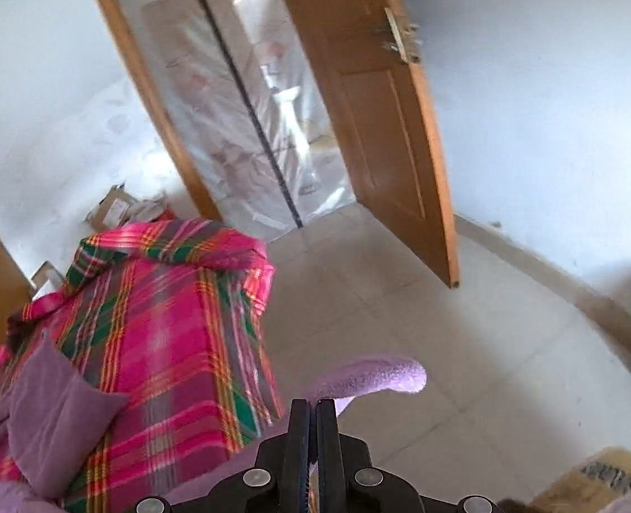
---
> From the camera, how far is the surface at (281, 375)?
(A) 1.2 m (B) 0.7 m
(A)
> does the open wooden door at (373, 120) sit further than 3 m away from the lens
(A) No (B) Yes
(A)
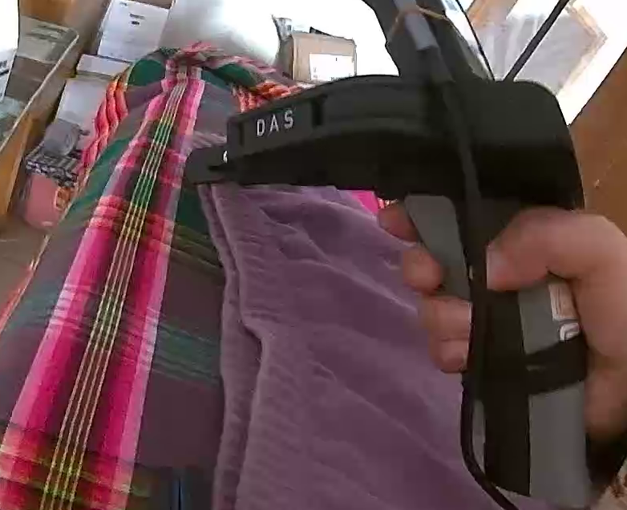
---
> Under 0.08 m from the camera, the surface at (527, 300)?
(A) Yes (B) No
(B)
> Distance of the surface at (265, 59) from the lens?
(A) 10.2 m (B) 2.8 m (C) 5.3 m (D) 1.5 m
(D)
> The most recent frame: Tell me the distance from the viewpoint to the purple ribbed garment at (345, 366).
0.2 m
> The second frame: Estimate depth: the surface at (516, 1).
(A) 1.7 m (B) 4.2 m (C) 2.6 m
(A)
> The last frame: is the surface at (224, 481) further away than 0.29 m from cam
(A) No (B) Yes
(A)
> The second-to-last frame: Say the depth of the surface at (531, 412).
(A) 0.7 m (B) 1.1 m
(A)
